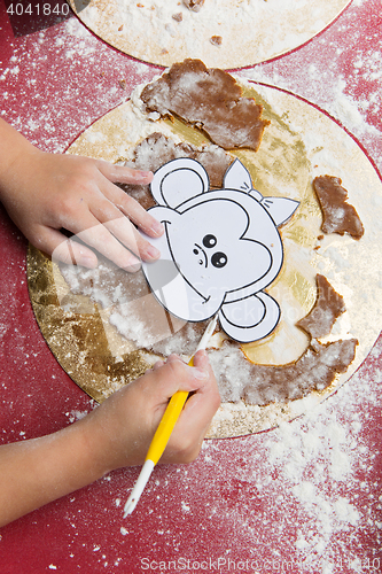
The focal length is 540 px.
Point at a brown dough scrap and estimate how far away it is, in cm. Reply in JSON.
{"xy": [280, 375], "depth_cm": 43.6}
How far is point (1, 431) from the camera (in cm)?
44.6
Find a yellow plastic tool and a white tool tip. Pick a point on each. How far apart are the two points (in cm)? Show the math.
Yellow plastic tool: pixel (163, 432), depth ~ 36.4 cm
White tool tip: pixel (139, 487), depth ~ 33.3 cm
Difference in the image plane ~ 2.9 cm
Depth difference = 36.4 - 33.3 = 3.1 cm
Distance = sqrt(difference in the image plane**2 + depth difference**2) = sqrt(2.9**2 + 3.1**2) = 4.2 cm
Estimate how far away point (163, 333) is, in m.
0.441
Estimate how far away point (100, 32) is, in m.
0.500
